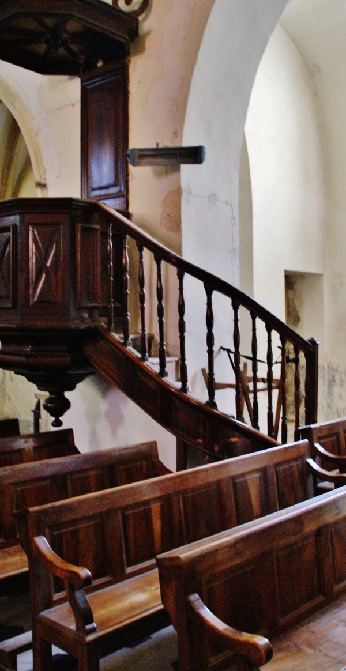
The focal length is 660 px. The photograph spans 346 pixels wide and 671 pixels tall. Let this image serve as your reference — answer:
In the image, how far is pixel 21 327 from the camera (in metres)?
4.38

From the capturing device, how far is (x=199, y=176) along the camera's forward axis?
5256mm

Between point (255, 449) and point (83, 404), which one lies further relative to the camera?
point (83, 404)

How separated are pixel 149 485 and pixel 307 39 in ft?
24.0

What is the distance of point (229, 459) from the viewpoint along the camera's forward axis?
322 cm

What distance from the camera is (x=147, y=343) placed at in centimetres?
516

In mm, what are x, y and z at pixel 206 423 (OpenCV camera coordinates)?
(205, 545, 4082)

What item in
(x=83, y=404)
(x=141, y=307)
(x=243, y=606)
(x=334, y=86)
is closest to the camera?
(x=243, y=606)

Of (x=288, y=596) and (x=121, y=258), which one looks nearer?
(x=288, y=596)

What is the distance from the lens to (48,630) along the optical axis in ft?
8.07

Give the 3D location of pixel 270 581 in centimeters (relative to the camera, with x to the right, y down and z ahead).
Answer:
(34, 85, 227)

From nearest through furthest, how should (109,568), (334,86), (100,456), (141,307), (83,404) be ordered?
(109,568)
(100,456)
(141,307)
(83,404)
(334,86)

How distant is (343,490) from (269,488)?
81cm

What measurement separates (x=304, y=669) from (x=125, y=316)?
2686 millimetres

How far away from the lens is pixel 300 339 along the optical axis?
14.7ft

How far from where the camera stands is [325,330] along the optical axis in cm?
888

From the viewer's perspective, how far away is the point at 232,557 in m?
2.12

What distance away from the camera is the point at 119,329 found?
16.2 ft

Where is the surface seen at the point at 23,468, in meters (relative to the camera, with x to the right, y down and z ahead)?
(-0.77, 0.69, 3.42)

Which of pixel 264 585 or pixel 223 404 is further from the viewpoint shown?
pixel 223 404

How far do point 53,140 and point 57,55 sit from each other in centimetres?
89

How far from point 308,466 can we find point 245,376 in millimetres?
3166

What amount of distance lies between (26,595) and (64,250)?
2.13m
